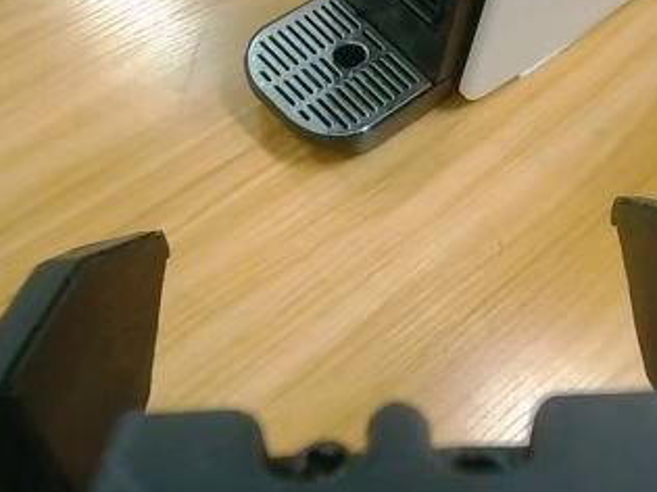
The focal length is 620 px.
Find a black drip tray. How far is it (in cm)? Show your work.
Location: (322, 67)
Opposite edges: (275, 23), (390, 130)
Apparent size = √((390 − 275)² + (130 − 23)²) = 157 px
Physical size ≈ 8.5 cm
Distance from the camera = focal length × physical size / apparent size = 620 × 8.5 / 157 = 33.6 cm
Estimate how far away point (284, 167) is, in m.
0.322
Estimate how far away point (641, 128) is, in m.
0.362
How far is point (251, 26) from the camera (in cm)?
35.9
